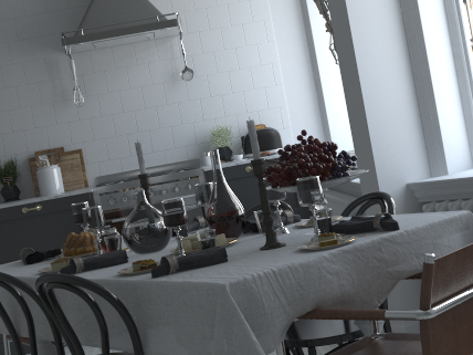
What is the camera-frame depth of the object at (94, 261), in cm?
357.9
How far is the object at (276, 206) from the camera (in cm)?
363.1
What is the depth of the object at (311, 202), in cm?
320.2
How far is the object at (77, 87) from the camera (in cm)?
725.8
